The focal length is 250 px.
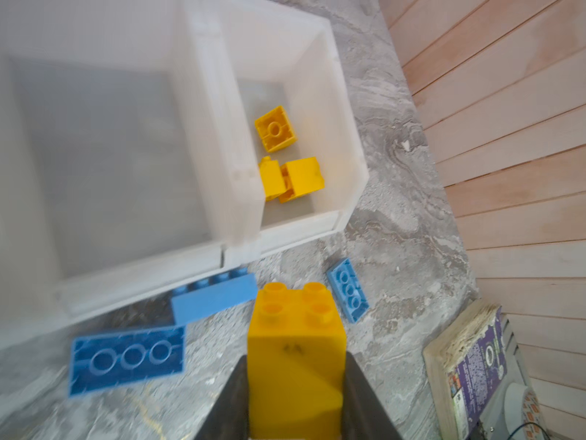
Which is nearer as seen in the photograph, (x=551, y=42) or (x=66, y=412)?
(x=66, y=412)

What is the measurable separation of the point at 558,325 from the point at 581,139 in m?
0.319

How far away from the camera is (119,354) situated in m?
0.163

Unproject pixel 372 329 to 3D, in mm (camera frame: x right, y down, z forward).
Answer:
(100, 130, 308)

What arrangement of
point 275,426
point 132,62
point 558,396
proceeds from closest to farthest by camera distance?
point 275,426, point 132,62, point 558,396

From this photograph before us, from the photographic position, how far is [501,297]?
0.512m

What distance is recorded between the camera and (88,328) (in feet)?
0.561

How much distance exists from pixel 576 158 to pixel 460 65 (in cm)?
22.0

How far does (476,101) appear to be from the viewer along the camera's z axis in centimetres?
43.2

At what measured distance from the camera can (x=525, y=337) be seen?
504mm

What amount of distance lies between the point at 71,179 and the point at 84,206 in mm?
19

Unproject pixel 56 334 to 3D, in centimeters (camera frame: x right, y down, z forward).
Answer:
(-15.6, 7.1, 16.2)

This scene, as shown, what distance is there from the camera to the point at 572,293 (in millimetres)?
424

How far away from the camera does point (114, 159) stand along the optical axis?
19.1 centimetres

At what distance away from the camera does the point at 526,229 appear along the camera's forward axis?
0.441m

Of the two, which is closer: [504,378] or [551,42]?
[551,42]

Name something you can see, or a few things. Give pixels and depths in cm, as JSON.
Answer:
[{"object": "yellow brick", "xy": [295, 331], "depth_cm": 7.9}]

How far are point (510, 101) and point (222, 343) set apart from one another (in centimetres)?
53.3
